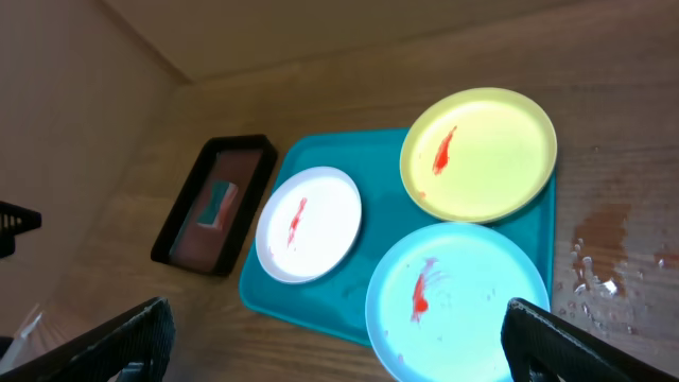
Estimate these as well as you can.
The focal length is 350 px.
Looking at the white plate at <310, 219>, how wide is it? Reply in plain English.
I'd say 18.8 cm.

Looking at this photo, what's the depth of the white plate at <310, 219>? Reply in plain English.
Its depth is about 53.8 cm.

